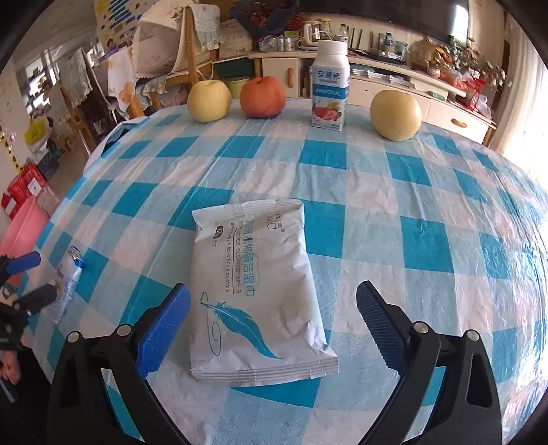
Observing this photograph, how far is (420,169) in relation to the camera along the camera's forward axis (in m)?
0.219

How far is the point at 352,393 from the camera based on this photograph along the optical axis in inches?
3.87

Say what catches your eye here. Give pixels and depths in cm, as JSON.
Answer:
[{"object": "milk bottle", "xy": [329, 92], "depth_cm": 23.6}, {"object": "red apple", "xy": [263, 97], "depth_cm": 28.0}, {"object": "big table", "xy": [428, 246], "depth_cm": 15.6}, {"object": "yellow pear", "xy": [209, 101], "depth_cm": 28.9}, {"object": "white wipes pack", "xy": [255, 298], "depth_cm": 12.4}]

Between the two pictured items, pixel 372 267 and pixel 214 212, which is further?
pixel 214 212

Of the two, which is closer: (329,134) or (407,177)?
(407,177)

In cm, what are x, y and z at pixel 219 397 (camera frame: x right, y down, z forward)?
(-3.7, 11.3, 10.2)

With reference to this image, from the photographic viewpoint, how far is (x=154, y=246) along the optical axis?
179 mm

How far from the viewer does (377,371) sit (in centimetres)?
10.4

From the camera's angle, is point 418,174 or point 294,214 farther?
point 418,174

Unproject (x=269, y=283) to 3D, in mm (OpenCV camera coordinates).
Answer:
(-4, 35, 129)

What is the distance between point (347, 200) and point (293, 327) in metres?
0.133

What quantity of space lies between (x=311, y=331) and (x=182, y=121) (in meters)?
0.422

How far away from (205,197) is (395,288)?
198 mm

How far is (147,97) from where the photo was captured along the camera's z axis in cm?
112.8

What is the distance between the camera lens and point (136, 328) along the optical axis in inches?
2.59

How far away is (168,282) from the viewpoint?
156 mm

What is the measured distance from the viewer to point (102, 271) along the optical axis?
6.43 inches

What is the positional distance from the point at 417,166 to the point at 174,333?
0.304m
